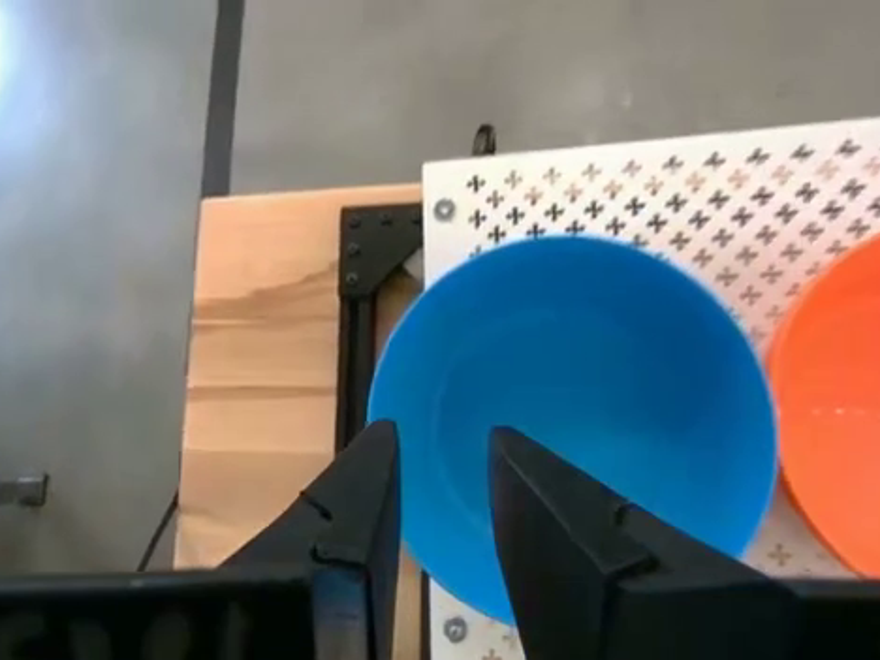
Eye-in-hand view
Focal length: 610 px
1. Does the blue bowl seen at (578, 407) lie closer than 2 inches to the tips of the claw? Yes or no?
no
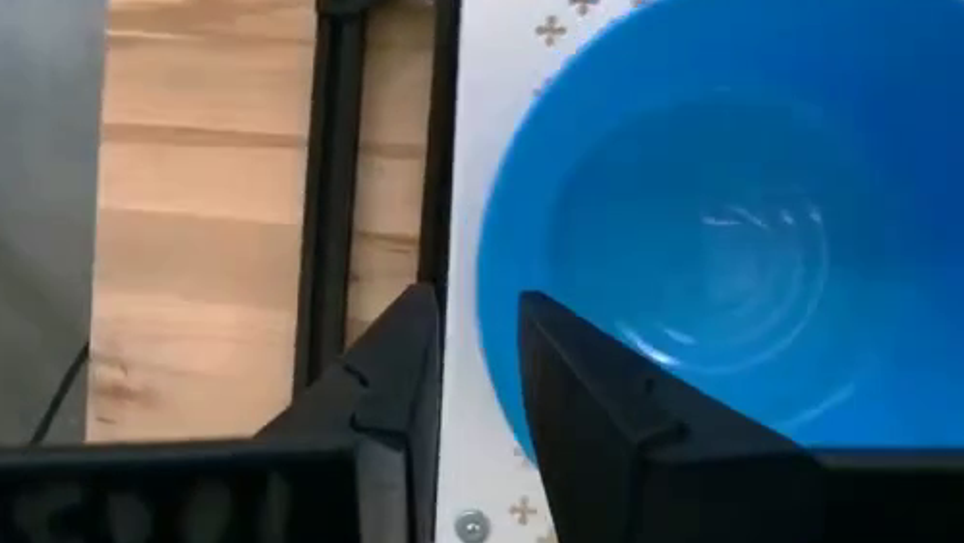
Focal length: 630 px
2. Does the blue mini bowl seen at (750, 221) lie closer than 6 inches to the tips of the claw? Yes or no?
yes
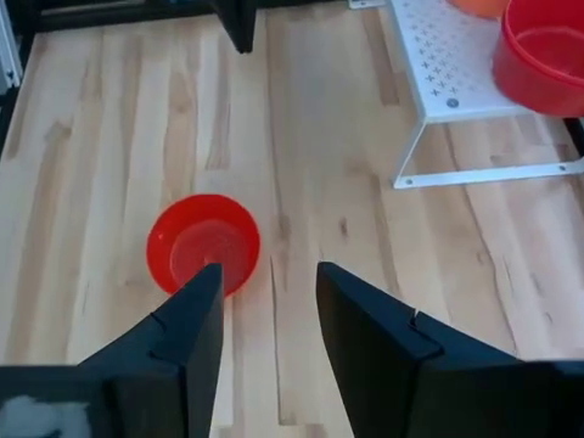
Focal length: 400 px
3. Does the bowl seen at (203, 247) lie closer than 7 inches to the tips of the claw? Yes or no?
no
